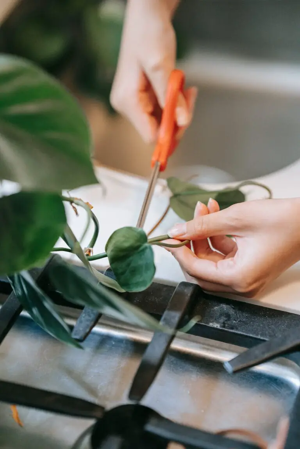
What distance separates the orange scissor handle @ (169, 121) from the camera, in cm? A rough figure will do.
Maybe 68 cm.
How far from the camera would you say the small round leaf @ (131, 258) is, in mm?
I'd say 475 mm.
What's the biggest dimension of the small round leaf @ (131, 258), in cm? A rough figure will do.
My estimate is 5 cm.
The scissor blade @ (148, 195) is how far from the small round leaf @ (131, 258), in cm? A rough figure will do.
~15 cm
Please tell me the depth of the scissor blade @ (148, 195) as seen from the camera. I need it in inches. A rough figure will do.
Somewhere near 24 in.
